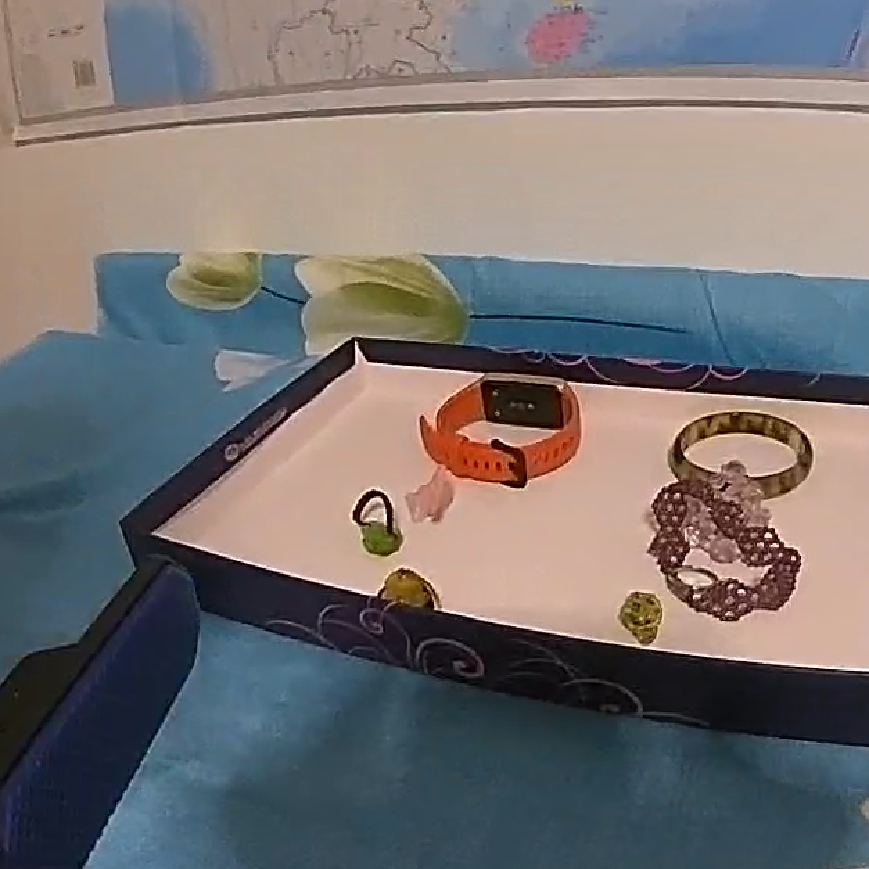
is the orange watch over 3 cm wide
True or false? -> true
Of the box and the orange watch, which lies nearer to the camera? Answer in a sentence. -> The box is closer.
